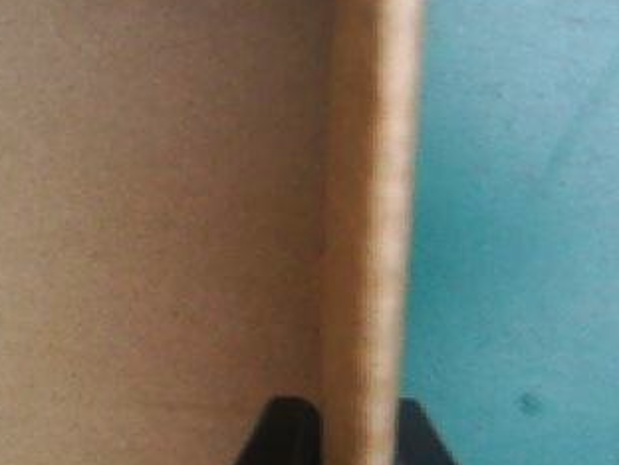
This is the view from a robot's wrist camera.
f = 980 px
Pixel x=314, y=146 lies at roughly 158 millimetres from the camera.
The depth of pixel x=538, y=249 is 172 millimetres.
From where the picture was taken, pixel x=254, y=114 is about 158 millimetres away.
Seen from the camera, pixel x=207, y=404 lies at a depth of 171 millimetres.
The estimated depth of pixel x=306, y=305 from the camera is 166 millimetres.
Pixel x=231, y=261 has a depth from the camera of 164 millimetres.
